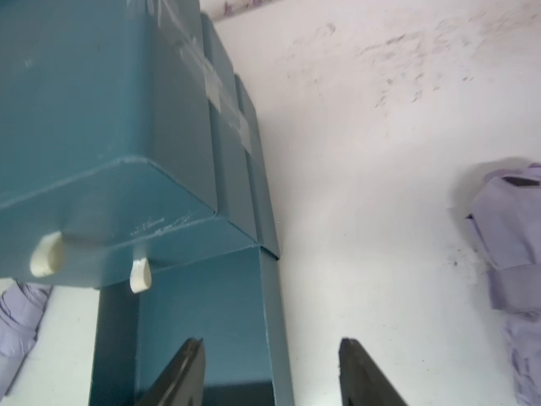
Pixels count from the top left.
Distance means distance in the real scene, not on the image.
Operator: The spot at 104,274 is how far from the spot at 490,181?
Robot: approx 13.4 inches
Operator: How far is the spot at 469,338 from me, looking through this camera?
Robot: Estimated at 9.3 inches.
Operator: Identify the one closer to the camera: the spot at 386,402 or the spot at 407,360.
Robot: That's the spot at 386,402.
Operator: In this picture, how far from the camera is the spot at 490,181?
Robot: Approximately 9.1 inches.
